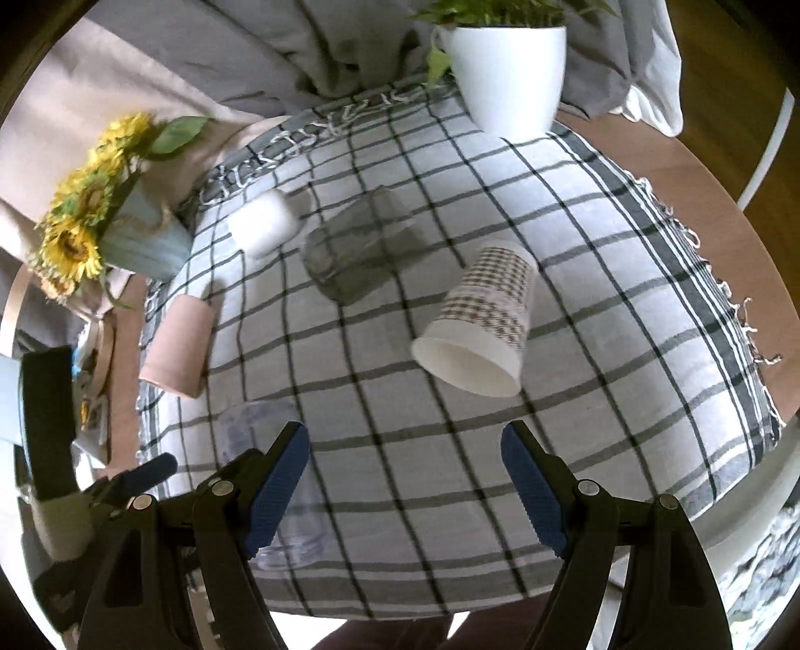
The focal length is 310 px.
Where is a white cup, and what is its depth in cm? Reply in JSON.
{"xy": [473, 346], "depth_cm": 15.6}
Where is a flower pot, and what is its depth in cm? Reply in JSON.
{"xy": [151, 247], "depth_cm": 32.0}
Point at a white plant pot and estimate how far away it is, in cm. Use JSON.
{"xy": [501, 104], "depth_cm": 24.7}
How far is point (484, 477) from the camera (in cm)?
19.2
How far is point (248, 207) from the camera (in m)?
0.272
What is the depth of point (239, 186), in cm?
40.6
